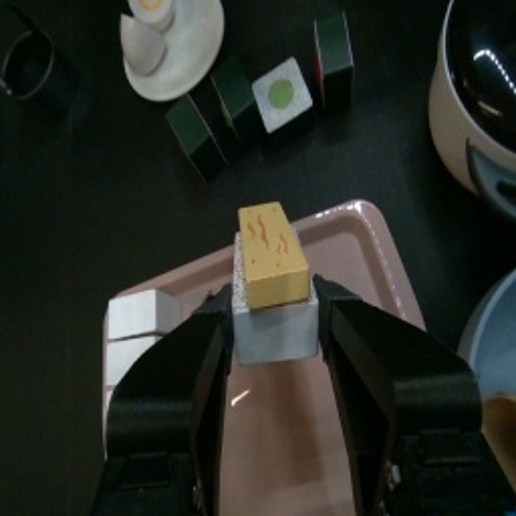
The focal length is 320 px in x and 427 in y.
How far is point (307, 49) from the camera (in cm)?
25.3
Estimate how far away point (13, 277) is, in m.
0.264
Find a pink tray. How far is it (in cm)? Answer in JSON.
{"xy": [283, 450], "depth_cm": 19.1}
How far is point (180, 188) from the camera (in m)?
0.249
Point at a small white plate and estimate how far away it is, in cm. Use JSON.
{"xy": [194, 39], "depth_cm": 26.6}
